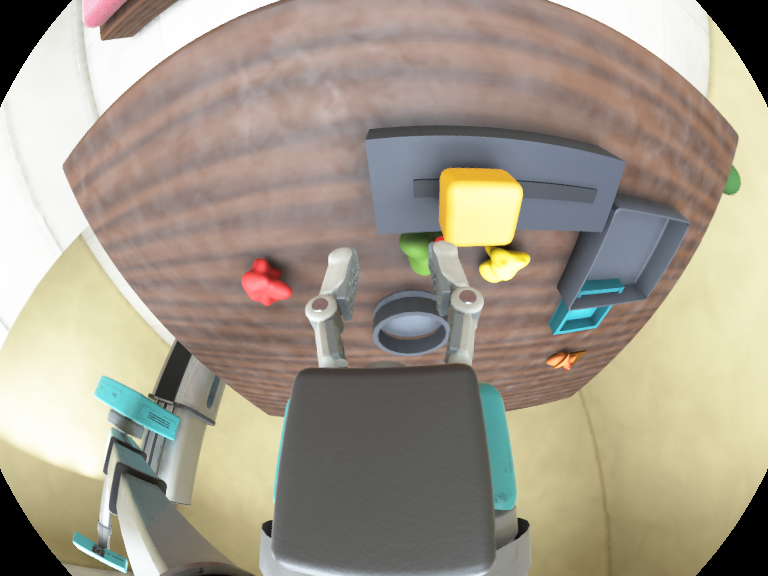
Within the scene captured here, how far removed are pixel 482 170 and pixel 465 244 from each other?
0.06 m

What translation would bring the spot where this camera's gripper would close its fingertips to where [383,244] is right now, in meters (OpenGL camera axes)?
(-0.005, 0.044, -0.185)

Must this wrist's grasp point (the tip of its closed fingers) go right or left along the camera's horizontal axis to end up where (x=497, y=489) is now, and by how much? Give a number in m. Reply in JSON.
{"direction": "right", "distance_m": 0.019}

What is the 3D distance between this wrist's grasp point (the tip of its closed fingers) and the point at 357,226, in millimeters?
181

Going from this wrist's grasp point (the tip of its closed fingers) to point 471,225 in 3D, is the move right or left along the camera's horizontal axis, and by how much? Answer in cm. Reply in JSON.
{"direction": "right", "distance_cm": 5.5}

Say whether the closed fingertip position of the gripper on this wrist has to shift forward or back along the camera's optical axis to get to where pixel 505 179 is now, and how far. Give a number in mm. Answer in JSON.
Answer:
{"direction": "forward", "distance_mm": 26}

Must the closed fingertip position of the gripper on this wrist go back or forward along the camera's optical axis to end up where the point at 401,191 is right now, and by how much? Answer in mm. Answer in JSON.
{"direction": "forward", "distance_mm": 84}

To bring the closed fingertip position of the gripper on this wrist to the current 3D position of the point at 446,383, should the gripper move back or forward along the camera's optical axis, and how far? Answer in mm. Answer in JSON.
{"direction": "back", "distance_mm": 83}

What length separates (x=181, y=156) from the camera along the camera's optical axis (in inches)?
8.08

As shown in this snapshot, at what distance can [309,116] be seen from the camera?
19.6 centimetres

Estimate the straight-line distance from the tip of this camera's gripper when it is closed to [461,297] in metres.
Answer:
0.04

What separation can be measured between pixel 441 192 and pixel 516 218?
5.6 cm

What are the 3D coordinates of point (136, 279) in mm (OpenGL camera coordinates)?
(-507, 17, -349)

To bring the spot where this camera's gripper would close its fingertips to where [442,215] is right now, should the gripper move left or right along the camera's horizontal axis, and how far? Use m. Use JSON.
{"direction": "right", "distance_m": 0.038}

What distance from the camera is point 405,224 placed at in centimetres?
22.7

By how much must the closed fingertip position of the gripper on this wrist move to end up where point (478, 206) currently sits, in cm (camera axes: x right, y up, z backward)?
(5.7, 4.4, -3.2)

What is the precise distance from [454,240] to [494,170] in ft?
0.20

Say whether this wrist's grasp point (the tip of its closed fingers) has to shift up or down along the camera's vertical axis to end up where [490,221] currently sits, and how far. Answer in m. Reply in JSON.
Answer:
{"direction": "up", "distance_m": 0.036}

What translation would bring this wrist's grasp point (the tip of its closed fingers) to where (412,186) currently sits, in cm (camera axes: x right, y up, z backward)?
(1.9, 7.6, -8.1)

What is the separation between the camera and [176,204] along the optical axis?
25.0 cm
